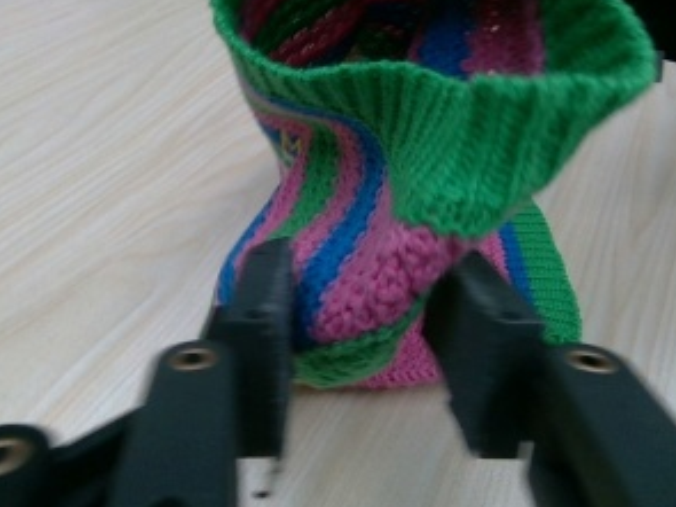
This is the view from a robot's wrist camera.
For this image, is the camera closer to the spot at column 629, row 37 or not, when compared with the spot at column 530, row 262? (yes/no)
Answer: Yes.
What depth would a depth sensor at the camera report for the ribbed green cuff at column 470, row 134? (in mm) A rough figure will do.
Answer: Roughly 73 millimeters.
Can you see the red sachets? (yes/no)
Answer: No.
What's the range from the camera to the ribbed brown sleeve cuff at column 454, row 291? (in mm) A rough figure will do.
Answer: Not found.
